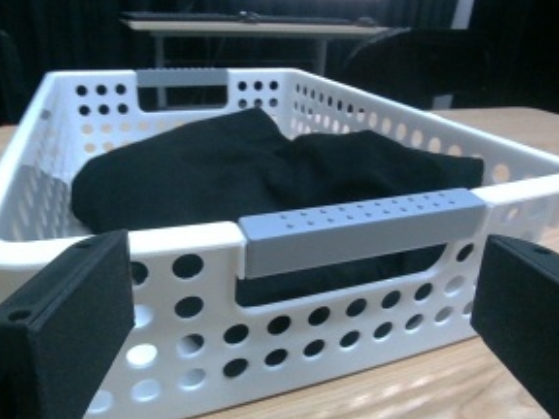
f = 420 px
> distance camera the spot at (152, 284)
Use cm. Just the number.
11.5
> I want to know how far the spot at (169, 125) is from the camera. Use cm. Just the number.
36.6
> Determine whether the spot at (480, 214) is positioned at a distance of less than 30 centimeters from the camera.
Yes.
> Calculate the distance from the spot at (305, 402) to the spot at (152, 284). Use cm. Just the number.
8.3
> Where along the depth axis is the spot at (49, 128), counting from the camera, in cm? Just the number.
23.8
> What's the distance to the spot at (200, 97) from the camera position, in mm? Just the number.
2023
